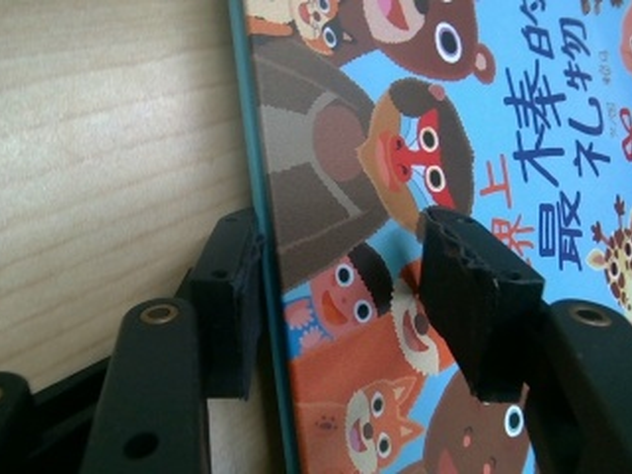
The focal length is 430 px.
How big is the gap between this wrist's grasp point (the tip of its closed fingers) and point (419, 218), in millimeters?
22

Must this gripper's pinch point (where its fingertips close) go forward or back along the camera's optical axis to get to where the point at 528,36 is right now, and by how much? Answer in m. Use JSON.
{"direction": "forward", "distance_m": 0.052}

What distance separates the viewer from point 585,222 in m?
0.165

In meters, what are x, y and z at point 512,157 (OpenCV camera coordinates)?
(0.065, -0.027, 0.145)

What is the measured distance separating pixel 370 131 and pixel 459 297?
4.6 centimetres

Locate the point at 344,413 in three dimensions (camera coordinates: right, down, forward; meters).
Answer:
(0.006, 0.039, 0.095)

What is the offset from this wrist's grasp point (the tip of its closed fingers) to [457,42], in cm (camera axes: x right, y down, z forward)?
(3.8, -6.3, 2.4)

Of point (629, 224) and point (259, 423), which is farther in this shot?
point (629, 224)

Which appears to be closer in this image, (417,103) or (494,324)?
(494,324)

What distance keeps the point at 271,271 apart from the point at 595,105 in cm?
16.4

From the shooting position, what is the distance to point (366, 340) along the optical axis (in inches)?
3.92

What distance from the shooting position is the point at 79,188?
89 millimetres

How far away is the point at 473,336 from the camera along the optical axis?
0.080m

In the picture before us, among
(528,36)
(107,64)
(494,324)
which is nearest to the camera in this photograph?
(494,324)

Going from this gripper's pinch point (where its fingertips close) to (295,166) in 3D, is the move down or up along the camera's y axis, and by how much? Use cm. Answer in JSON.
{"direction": "up", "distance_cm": 1.7}

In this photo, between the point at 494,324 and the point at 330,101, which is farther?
the point at 330,101

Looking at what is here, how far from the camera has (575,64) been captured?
0.579 feet

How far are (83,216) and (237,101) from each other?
0.044 metres

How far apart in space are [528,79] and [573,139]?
0.031m

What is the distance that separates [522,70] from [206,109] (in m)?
0.118

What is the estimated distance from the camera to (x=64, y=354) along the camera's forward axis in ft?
0.279

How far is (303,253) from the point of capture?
93 mm

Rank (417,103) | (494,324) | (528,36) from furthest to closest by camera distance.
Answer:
1. (528,36)
2. (417,103)
3. (494,324)

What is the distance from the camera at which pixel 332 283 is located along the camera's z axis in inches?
3.80

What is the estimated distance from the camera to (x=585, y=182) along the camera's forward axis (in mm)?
169

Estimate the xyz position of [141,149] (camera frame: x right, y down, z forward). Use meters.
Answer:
(-0.040, -0.020, 0.097)

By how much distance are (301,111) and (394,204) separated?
0.107 ft
